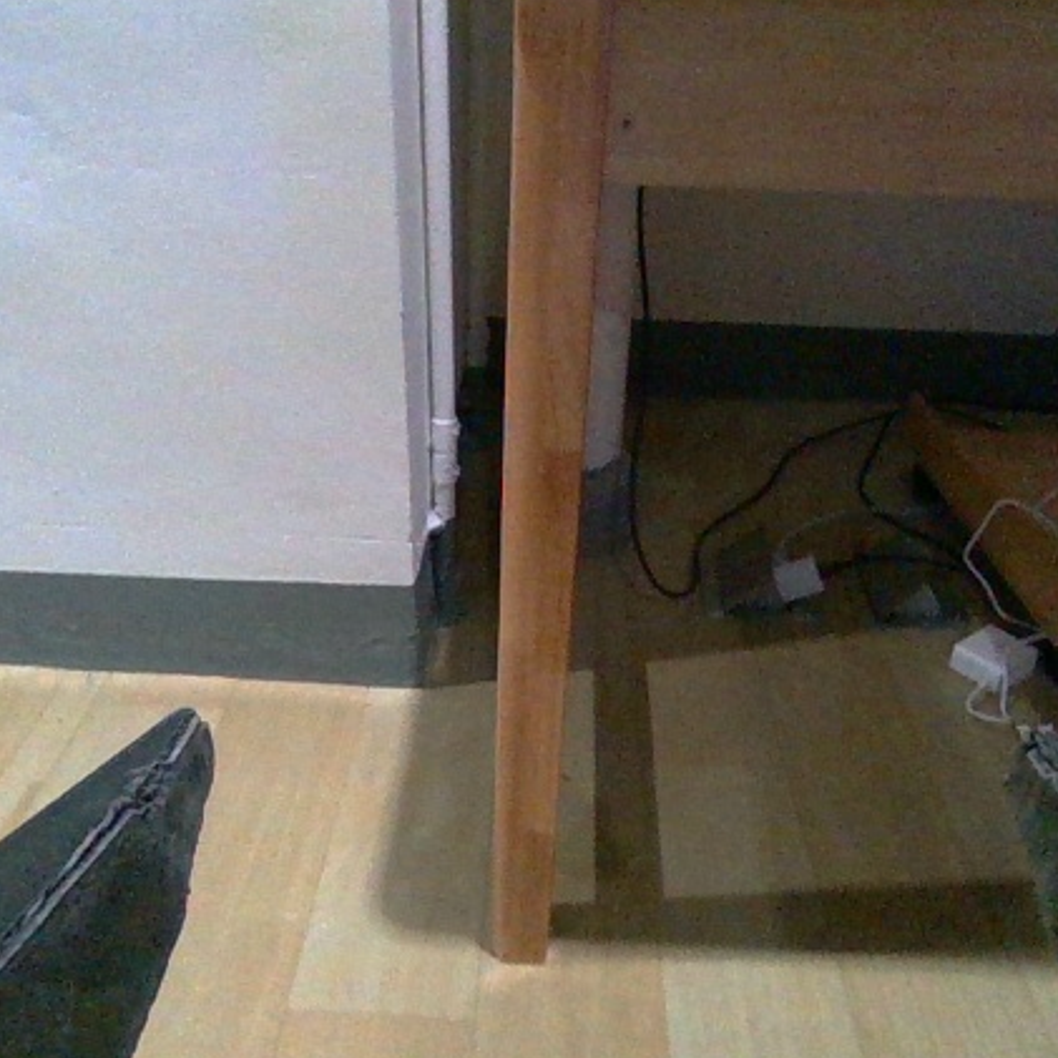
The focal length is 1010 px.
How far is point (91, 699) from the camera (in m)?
0.896
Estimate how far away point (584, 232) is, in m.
0.408
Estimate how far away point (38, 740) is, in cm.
85.2
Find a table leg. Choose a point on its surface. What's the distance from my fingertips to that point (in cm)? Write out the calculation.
Where the fingertips would meet: at (607, 756), depth: about 10.2 cm
Table leg: at (556, 428), depth: about 45.7 cm
Forward = object depth - fingertip depth = 45.7 - 10.2 = 35.5 cm
Right of the fingertips: about 0.8 cm
Down from the fingertips: about -7.4 cm
Straight-line distance = sqrt(forward^2 + right^2 + down^2) = sqrt(35.5^2 + 0.8^2 + (-7.4)^2) = 36.3 cm
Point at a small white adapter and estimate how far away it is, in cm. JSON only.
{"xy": [993, 657], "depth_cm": 98.6}
